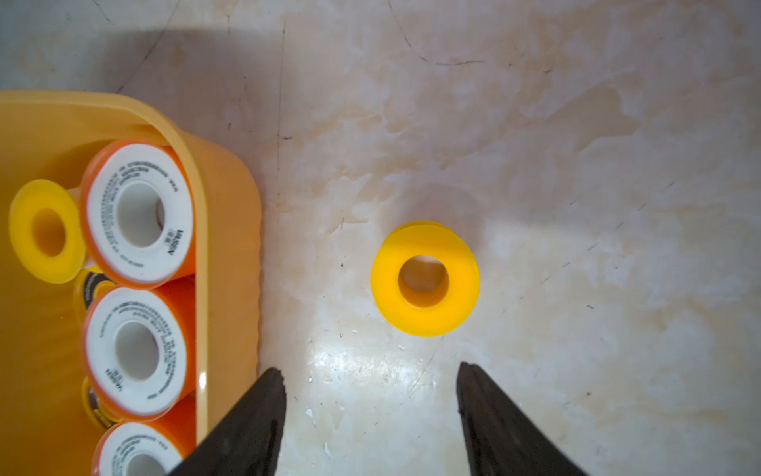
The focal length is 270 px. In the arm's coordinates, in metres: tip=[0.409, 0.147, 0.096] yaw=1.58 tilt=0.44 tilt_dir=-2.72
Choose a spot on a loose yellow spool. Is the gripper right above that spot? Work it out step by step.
Loose yellow spool: at (425, 279)
Where the gripper would land: (392, 320)
Gap right in the image ≈ 0.018 m
Gap up in the image ≈ 0.018 m
Image right, in the arm's axes = (cos(yaw), sin(yaw)) = (cos(1.58), sin(1.58)) = (-0.009, 1.000)
Image up, in the arm's axes = (-sin(yaw), cos(yaw)) = (-1.000, -0.009)
Move = gap right × image right + gap up × image up = 0.018 × (-0.009, 1.000) + 0.018 × (-1.000, -0.009) = (-0.018, 0.018) m
New position = tip + move = (0.409, 0.147) + (-0.018, 0.018) = (0.391, 0.165) m
Distance to move = √((-0.018)² + 0.018²) = 0.025 m
Lined up (within 0.02 m)? 0.025 ≥ 0.02, so no
